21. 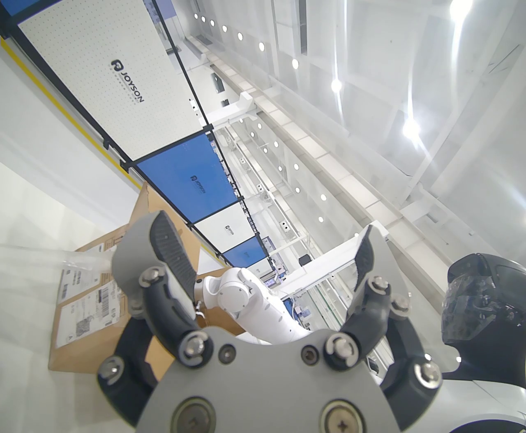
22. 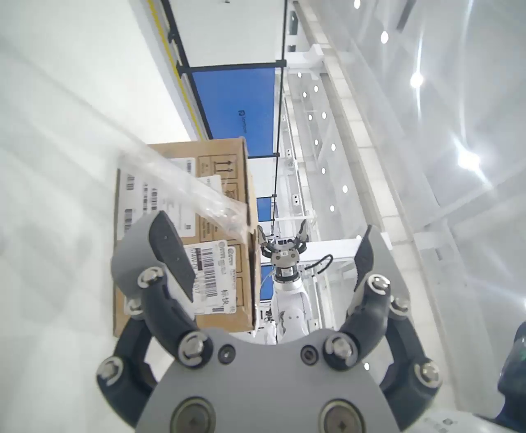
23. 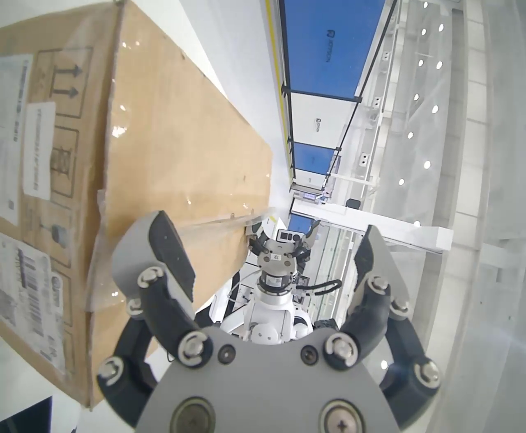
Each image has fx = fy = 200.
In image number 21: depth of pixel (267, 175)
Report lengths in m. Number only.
7.75

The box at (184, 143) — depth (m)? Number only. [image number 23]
0.14

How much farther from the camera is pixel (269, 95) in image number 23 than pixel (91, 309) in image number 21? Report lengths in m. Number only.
2.26

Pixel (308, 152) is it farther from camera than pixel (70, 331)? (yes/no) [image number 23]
Yes.

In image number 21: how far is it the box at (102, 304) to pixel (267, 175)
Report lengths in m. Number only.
7.63

